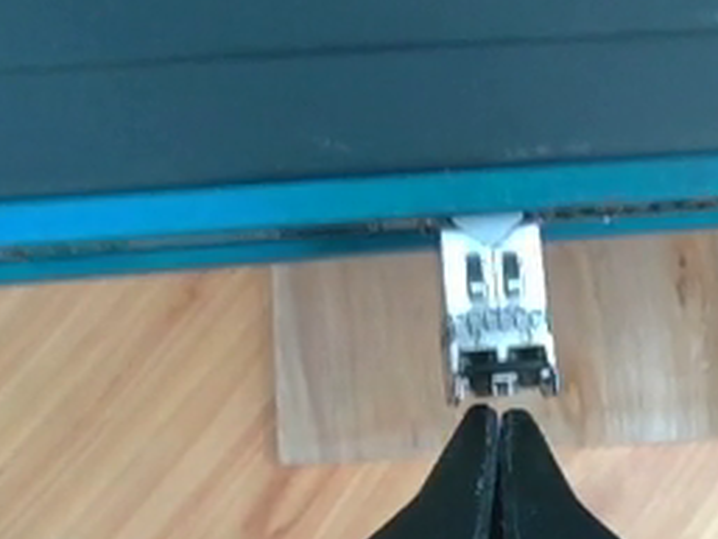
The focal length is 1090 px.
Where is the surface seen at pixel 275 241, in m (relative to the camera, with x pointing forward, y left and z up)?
(0.166, 0.012, 0.004)

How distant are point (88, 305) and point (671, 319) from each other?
22.9cm

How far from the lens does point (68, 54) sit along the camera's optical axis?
132 mm

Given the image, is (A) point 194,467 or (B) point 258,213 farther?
(A) point 194,467

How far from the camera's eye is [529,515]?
0.10 meters

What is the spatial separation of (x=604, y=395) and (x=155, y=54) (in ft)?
1.06

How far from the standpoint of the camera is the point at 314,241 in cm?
16.5

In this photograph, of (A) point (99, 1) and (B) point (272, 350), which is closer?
(A) point (99, 1)

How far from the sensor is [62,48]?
132mm

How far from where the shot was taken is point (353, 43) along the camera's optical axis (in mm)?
132

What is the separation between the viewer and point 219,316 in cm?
43.7

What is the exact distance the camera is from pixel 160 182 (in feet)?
0.43

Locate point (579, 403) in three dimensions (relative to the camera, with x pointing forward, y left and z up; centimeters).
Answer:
(42.0, -8.7, -5.3)

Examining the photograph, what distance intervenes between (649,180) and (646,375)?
1.003 ft

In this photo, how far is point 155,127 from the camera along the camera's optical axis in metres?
0.13

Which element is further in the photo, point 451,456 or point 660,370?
point 660,370

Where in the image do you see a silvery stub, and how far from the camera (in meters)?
[495,328], 0.135 meters

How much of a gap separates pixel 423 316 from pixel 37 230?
0.30m
